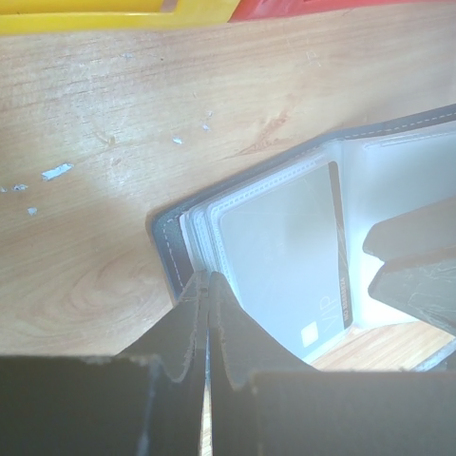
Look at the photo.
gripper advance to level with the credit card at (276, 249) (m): 0.013
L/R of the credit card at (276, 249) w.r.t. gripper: right
